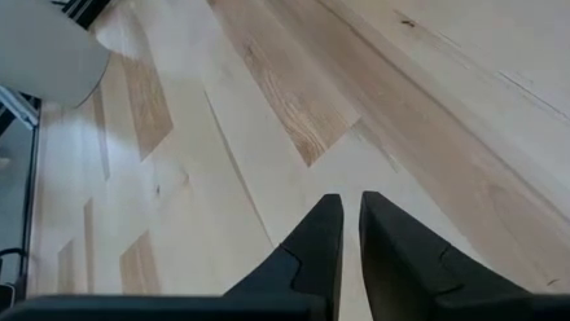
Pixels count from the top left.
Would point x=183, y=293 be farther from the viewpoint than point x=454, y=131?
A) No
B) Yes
B)
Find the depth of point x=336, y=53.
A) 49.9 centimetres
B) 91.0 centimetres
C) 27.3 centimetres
C)
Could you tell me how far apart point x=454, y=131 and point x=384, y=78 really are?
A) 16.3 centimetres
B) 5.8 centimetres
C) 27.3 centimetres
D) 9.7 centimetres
B)
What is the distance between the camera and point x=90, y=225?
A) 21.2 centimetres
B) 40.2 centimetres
B)
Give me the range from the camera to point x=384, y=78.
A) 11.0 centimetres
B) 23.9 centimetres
B)
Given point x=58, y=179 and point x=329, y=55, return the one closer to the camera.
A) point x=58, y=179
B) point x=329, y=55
B)
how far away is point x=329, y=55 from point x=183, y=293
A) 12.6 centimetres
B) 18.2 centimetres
B)
